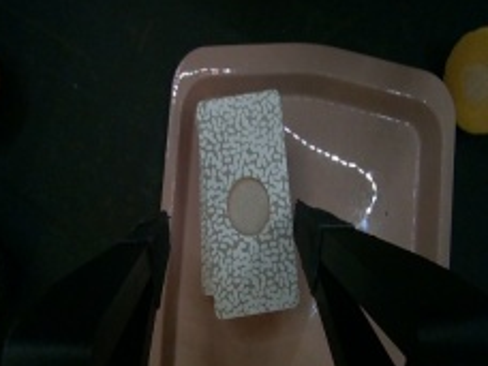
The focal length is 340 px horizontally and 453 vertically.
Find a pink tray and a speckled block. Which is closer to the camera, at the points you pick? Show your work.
Pink tray: at (399, 189), depth ≈ 19.2 cm
Speckled block: at (245, 178), depth ≈ 15.7 cm
Depths: 15.7 < 19.2
Answer: speckled block
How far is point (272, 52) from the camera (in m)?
0.190
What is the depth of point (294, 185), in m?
0.197
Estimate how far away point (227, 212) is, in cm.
15.7
